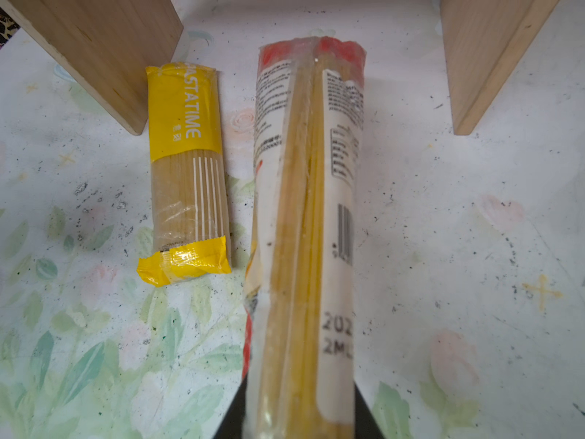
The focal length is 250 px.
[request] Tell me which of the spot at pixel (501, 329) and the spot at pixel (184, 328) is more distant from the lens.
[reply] spot at pixel (184, 328)
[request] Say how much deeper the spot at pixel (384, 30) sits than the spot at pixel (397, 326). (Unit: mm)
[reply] 132
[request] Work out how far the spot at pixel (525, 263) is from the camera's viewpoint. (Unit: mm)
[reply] 198
